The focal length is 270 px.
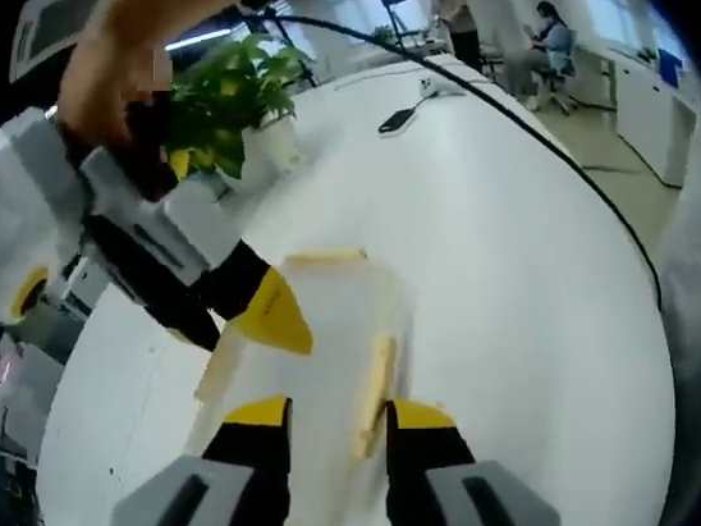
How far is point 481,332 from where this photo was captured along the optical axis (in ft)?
0.601

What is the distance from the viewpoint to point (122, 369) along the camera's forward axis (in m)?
0.305

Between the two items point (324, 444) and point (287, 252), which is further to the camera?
point (287, 252)

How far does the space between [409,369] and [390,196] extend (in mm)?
223

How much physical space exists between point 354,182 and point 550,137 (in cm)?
33.7

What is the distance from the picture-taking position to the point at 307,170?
1.600 feet

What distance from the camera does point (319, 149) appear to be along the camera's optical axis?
0.552 m

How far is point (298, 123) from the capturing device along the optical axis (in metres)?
0.818

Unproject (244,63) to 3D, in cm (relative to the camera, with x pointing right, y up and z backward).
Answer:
(-17.0, 33.5, -33.2)

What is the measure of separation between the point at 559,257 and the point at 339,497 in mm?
264

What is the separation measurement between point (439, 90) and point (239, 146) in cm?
50.4

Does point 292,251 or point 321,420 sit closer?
point 321,420

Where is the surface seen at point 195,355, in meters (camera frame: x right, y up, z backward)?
(-0.184, -0.108, -0.269)

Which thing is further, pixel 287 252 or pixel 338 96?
pixel 338 96

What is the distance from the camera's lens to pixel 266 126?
0.418 meters

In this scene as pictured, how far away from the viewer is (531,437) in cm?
11.7

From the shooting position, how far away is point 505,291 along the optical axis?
0.196m

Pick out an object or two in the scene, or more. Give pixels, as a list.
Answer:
- yellow latch [376, 393]
